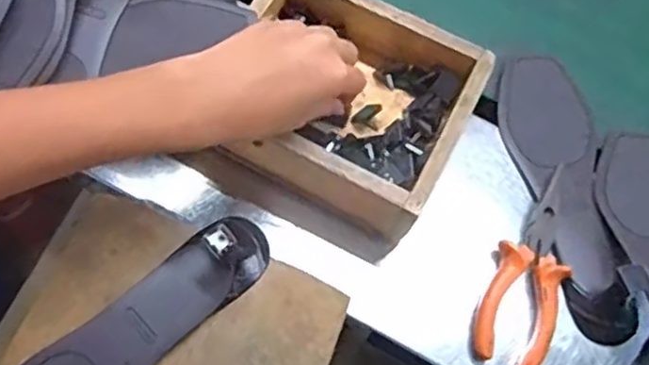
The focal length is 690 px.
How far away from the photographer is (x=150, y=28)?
1.599ft

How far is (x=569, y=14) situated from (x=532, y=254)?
10.59 inches

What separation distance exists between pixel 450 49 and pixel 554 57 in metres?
0.15

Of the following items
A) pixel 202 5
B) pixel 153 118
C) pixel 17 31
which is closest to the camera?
pixel 153 118

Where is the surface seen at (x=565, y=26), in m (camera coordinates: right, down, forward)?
(0.220, -0.142, 0.646)

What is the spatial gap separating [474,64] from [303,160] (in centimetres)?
14.5

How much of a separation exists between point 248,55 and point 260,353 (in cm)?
18.7

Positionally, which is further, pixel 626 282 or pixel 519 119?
pixel 519 119

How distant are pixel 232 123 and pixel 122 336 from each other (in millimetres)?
149

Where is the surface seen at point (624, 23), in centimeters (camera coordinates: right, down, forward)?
(27.6, -14.7, 65.3)

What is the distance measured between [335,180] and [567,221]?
0.17 meters

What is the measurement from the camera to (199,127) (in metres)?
0.42

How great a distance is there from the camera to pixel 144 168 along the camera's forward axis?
1.687ft

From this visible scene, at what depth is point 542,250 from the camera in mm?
508

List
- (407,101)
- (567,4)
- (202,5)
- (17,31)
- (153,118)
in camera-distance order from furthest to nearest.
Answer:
(567,4)
(407,101)
(202,5)
(17,31)
(153,118)

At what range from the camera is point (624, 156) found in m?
0.57

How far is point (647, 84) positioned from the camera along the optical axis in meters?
0.62

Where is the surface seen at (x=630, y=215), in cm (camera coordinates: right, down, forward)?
(22.7, 2.4, 53.3)

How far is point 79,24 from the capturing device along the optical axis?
0.47 m

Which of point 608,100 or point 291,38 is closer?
point 291,38

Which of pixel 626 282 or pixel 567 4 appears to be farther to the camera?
pixel 567 4

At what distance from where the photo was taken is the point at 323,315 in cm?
45.5

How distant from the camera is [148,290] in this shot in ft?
1.45
